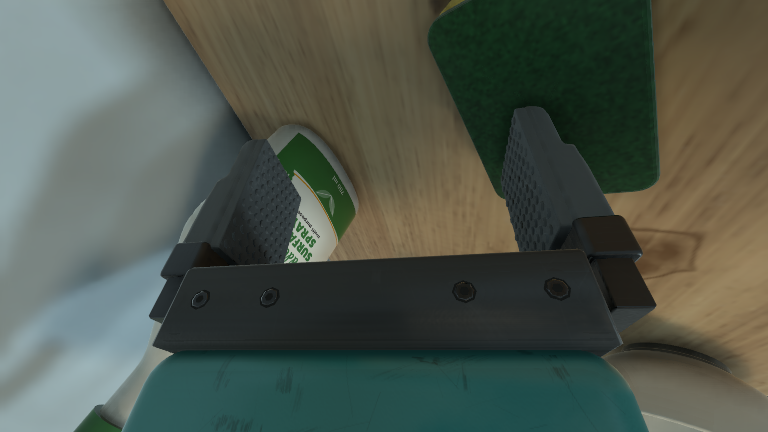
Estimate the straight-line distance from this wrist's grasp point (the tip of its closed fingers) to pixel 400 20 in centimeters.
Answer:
7.3

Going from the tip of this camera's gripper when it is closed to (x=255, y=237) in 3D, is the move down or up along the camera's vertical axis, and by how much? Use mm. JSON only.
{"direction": "down", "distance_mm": 32}

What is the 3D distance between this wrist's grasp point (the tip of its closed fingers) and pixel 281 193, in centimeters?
4.9

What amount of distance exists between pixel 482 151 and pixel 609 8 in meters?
0.066

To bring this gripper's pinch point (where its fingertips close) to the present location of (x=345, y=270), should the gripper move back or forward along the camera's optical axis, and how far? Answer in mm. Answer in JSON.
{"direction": "back", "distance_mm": 60}

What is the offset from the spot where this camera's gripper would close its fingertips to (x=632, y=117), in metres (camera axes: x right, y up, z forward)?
(0.084, 0.011, -0.025)

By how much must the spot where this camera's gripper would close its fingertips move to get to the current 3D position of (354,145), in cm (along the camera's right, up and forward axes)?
(-2.5, 3.0, 10.0)

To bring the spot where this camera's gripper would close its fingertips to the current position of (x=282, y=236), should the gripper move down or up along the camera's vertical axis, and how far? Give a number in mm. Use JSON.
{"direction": "down", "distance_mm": 32}

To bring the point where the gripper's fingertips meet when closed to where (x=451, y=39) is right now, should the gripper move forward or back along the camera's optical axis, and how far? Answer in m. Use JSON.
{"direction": "back", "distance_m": 0.018}

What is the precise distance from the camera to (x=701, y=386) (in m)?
0.198

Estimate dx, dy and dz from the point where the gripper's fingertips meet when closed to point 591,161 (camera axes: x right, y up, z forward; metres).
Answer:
(0.082, -0.001, -0.006)

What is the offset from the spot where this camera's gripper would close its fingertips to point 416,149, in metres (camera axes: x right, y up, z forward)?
(0.020, 0.022, 0.075)

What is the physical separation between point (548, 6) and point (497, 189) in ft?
0.270

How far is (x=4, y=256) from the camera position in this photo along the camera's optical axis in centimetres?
16.8

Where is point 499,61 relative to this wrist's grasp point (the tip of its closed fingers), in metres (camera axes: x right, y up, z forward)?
(0.040, 0.033, -0.019)

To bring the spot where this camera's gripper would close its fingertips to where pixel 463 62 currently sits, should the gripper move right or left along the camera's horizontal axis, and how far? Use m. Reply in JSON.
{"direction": "right", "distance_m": 0.028}

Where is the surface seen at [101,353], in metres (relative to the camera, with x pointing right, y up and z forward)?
(-0.206, -0.100, 0.219)

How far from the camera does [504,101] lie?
120 millimetres

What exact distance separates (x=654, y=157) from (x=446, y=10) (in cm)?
9.5

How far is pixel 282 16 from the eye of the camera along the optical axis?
0.172m
